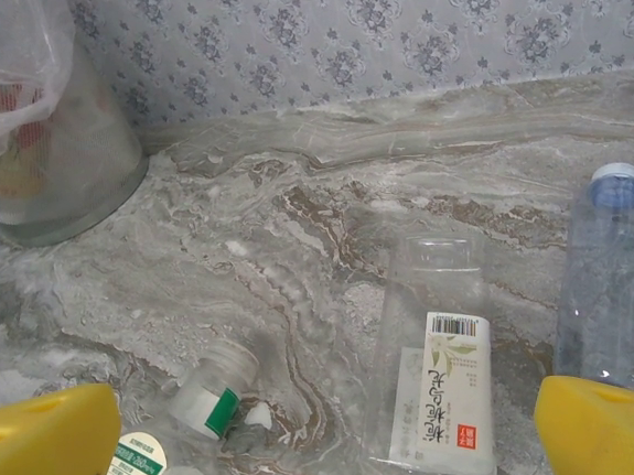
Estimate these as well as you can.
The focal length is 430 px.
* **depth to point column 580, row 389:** 0.080m
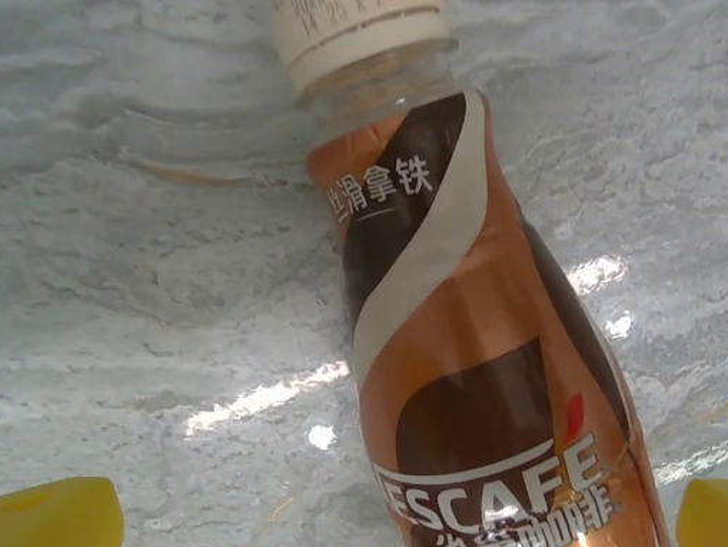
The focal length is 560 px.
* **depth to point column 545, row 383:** 0.095m
